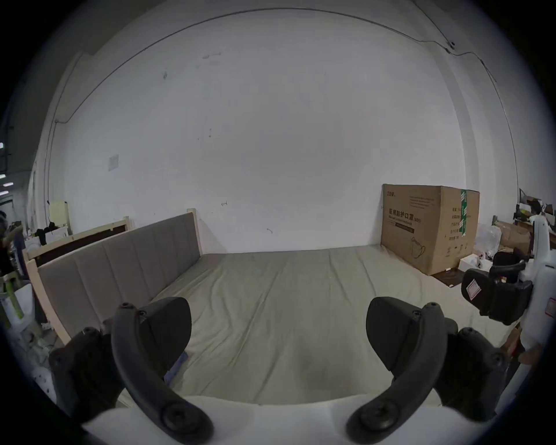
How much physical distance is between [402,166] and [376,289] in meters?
1.05

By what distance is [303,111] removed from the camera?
3.373 feet

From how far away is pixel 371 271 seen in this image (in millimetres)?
802

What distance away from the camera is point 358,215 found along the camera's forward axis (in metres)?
1.18

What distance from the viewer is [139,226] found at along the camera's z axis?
124.4 cm

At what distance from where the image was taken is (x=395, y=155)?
1044 millimetres

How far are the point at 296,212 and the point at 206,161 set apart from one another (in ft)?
2.59

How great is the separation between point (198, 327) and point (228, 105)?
4.656 ft

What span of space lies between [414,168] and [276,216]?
4.154 feet

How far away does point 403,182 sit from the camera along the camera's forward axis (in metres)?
1.09

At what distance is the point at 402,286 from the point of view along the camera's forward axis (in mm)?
611

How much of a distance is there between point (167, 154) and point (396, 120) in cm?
194.6

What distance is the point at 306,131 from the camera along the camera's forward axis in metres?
1.06

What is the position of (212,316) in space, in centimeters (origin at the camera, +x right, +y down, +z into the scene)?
(-26.0, 37.0, 55.4)

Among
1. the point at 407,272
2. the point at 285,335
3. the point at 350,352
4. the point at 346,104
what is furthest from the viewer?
the point at 346,104

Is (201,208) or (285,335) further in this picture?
(201,208)

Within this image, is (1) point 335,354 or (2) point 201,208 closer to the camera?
(1) point 335,354

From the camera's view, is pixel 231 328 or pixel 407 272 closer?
pixel 231 328

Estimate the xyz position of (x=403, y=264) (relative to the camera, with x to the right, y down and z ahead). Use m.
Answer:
(0.781, 0.254, 0.816)

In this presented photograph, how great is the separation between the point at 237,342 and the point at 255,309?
0.591ft

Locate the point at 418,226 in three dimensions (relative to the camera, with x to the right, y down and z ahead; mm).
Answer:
(841, 22, 757)

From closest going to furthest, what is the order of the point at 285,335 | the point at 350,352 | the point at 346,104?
the point at 350,352 → the point at 285,335 → the point at 346,104

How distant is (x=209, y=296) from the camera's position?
691 mm
